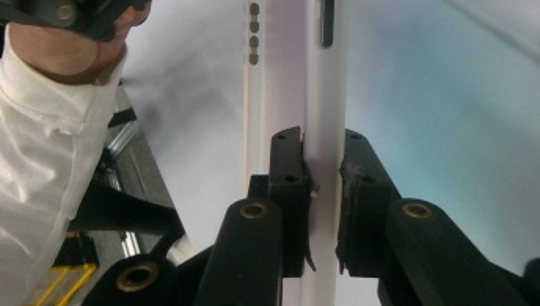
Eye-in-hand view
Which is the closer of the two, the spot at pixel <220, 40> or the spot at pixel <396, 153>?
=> the spot at pixel <396, 153>
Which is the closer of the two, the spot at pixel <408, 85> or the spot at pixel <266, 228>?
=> the spot at pixel <266, 228>
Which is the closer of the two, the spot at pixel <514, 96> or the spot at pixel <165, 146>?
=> the spot at pixel <514, 96>
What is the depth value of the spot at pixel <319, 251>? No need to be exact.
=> around 4 in
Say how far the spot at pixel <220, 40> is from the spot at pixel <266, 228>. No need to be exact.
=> around 11 in
